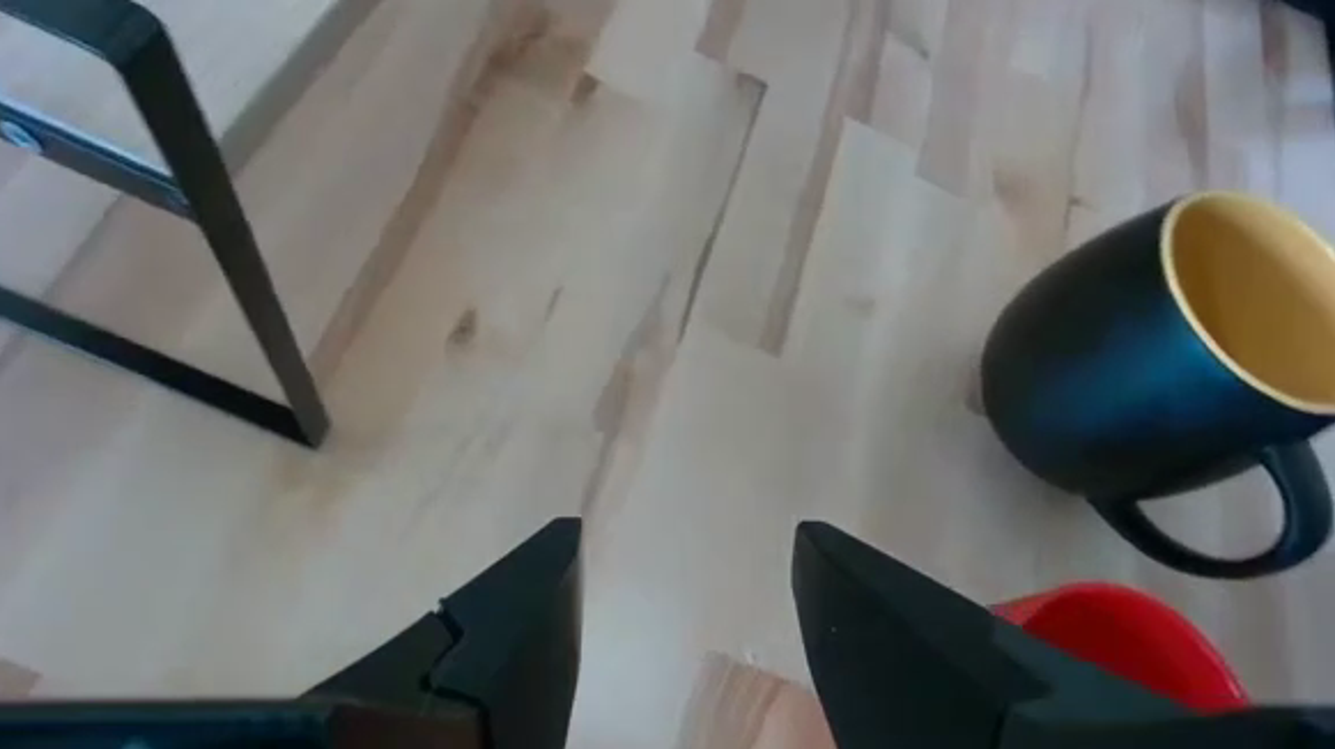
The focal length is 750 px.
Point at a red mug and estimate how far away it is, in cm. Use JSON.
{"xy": [1094, 619], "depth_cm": 22.3}
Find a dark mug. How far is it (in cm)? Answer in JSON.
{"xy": [1166, 364], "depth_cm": 24.4}
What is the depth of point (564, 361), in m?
0.304
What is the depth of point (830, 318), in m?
0.341
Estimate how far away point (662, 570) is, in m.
0.281
